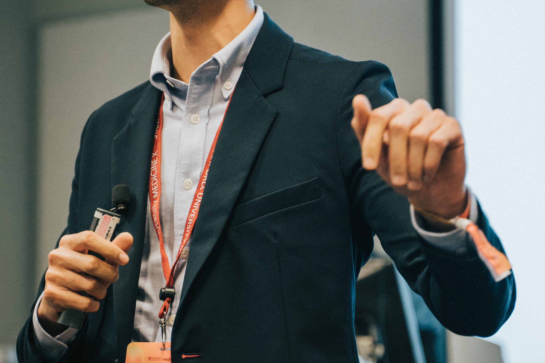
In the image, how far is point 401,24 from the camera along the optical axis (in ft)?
12.5

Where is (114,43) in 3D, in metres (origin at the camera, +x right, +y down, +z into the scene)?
(-0.78, -0.68, 4.49)

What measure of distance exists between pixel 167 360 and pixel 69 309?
14cm

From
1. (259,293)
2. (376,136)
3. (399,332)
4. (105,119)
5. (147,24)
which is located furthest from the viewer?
(147,24)

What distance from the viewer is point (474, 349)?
324cm

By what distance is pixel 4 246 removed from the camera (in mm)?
4403

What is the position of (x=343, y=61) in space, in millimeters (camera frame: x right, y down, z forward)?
(95, -162, 1246)

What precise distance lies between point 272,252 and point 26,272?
3.62 m

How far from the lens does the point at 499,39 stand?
314 centimetres

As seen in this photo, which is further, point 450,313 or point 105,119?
point 105,119

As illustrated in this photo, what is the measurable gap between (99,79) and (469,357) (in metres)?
2.27

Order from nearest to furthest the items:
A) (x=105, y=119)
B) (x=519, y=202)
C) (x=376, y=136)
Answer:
(x=376, y=136) → (x=105, y=119) → (x=519, y=202)

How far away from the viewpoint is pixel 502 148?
3.10m

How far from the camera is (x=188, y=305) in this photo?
113 cm

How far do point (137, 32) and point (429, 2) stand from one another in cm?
166

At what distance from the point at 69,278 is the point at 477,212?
471 millimetres

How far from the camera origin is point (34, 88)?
184 inches

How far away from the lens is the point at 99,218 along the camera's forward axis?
1107 millimetres

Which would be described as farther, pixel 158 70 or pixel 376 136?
pixel 158 70

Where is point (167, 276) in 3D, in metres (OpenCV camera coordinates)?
(-0.14, 0.12, 1.21)

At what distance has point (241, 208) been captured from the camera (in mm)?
1148

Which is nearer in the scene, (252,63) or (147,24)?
(252,63)

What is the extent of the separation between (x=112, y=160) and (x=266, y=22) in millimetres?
300
